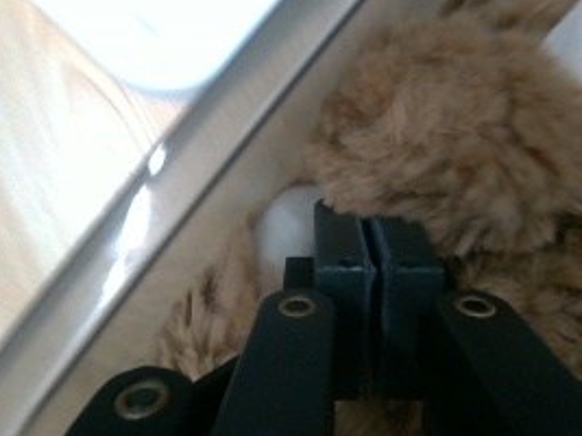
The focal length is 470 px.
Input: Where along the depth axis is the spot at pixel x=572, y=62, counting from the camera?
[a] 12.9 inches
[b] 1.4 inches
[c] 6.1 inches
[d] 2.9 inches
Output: [d] 2.9 inches
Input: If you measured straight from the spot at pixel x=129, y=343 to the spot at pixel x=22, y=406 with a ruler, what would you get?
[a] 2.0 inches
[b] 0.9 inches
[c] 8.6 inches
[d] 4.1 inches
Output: [a] 2.0 inches
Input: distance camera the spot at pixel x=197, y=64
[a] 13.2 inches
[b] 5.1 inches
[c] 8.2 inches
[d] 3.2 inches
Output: [c] 8.2 inches
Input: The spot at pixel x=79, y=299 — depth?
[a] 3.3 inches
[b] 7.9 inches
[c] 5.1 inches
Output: [b] 7.9 inches
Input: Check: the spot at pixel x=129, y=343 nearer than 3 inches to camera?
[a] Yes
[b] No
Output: [b] No
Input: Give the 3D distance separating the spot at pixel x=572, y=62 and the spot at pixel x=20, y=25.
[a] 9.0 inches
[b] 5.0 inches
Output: [a] 9.0 inches
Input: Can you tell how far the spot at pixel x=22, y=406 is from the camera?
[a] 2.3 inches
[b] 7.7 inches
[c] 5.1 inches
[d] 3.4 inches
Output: [b] 7.7 inches
